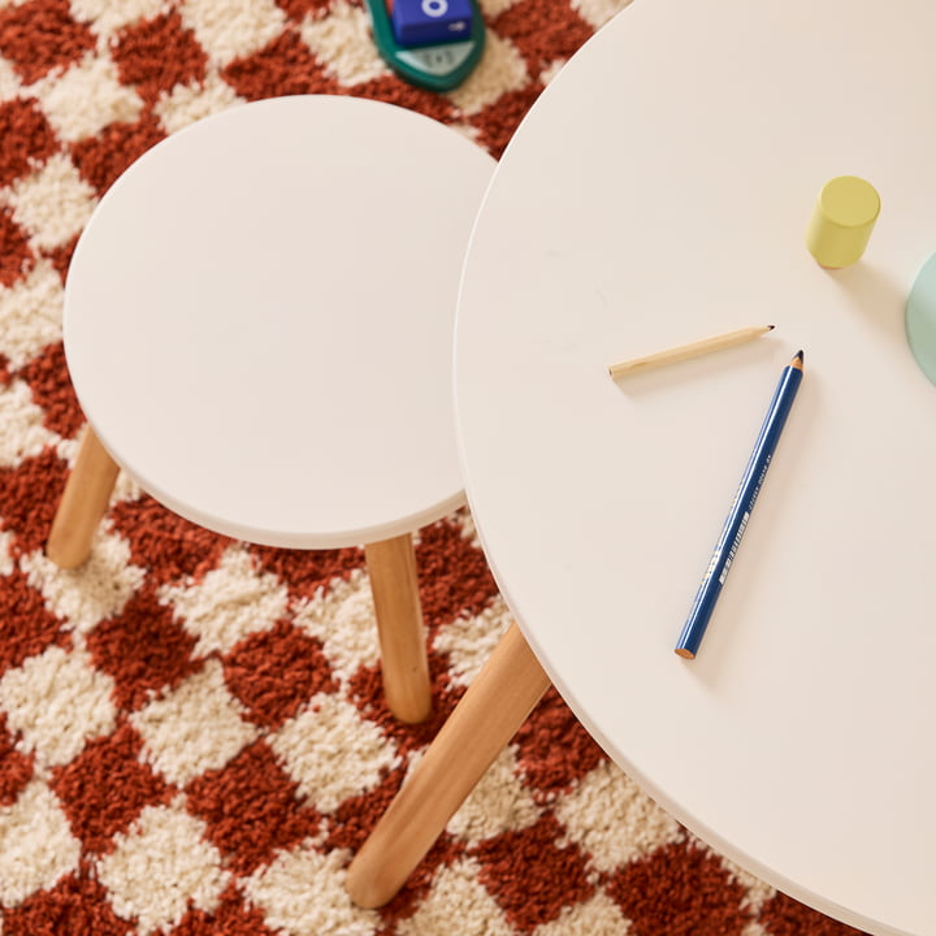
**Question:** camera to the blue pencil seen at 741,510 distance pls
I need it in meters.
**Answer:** Relative to the camera, the blue pencil seen at 741,510 sits at a depth of 0.896m.

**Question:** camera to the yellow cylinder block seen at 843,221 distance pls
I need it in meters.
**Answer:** Relative to the camera, the yellow cylinder block seen at 843,221 sits at a depth of 0.932m.

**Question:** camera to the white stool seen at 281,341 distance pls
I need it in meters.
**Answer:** Relative to the camera, the white stool seen at 281,341 sits at a depth of 1.158m.

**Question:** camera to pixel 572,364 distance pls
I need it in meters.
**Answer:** Relative to the camera, pixel 572,364 sits at a depth of 0.931m.

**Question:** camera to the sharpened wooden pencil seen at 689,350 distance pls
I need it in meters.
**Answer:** Relative to the camera, the sharpened wooden pencil seen at 689,350 sits at a depth of 0.931m.

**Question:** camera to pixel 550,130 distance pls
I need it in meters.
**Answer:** Relative to the camera, pixel 550,130 sits at a depth of 0.979m.

